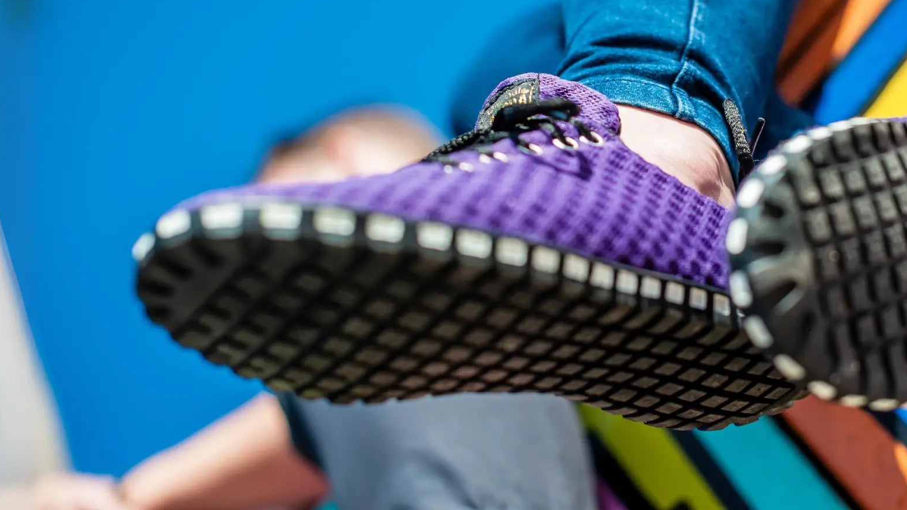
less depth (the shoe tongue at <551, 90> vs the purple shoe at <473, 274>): the purple shoe
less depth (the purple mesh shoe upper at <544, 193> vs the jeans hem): the purple mesh shoe upper
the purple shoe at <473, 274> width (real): 0.109m
